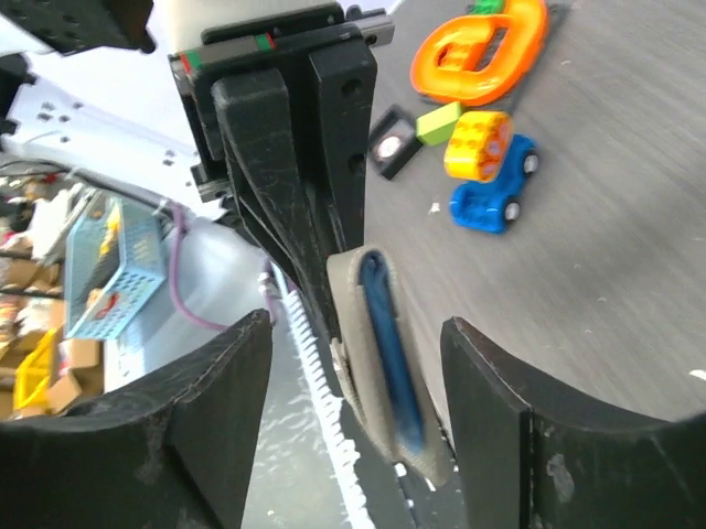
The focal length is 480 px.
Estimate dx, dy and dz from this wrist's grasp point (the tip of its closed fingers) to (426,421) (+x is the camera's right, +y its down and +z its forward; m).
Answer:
(0.023, 0.034, 0.005)

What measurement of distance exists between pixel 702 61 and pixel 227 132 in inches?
15.97

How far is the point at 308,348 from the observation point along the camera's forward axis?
0.567 metres

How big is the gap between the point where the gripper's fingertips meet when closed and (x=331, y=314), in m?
0.061

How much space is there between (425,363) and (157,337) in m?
0.545

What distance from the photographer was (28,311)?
3065mm

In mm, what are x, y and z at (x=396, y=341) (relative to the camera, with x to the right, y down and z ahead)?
(14, 24, 151)

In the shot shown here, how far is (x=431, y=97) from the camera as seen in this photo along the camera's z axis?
0.557 meters

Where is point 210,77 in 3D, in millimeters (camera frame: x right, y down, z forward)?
(-45, -60, 153)

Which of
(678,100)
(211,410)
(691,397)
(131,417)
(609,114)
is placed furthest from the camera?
(609,114)

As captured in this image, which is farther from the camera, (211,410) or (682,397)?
(682,397)

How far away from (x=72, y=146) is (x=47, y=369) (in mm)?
2914

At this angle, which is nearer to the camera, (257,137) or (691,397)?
(257,137)

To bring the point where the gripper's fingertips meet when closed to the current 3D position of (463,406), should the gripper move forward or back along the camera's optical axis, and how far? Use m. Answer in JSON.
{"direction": "back", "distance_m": 0.037}

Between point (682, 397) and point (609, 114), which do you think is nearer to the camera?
point (682, 397)

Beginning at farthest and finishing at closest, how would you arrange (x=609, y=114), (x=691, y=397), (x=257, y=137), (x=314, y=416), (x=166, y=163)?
(x=314, y=416) > (x=166, y=163) > (x=609, y=114) > (x=691, y=397) > (x=257, y=137)

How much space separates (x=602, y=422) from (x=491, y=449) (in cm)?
3.1

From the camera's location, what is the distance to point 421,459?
0.158 metres

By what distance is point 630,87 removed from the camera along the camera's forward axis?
15.98 inches

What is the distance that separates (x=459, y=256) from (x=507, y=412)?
0.401 meters

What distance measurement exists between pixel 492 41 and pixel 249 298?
0.448 m

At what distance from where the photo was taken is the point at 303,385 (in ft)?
1.816

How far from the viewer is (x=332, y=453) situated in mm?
495

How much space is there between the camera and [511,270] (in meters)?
0.428

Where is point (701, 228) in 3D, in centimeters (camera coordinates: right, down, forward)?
(25.4, -2.6, 33.8)

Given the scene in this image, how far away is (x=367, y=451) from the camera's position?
1.531 ft

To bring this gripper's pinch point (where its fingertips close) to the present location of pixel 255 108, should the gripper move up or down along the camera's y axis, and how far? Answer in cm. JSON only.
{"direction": "up", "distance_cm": 6.8}
